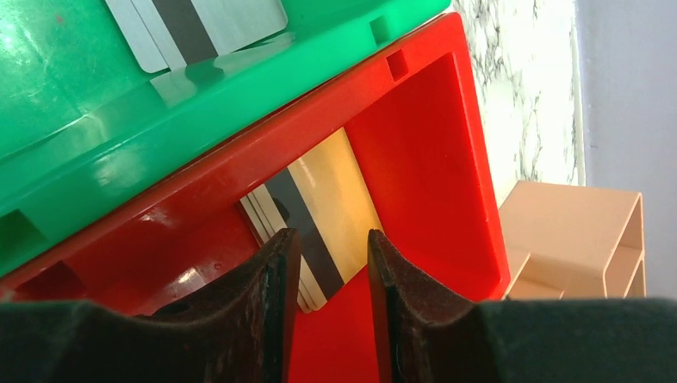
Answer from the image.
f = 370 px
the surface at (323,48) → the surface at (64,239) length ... 63 mm
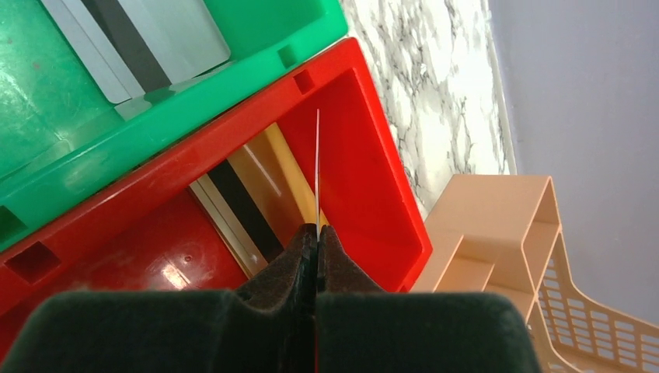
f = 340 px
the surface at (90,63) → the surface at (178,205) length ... 69 mm
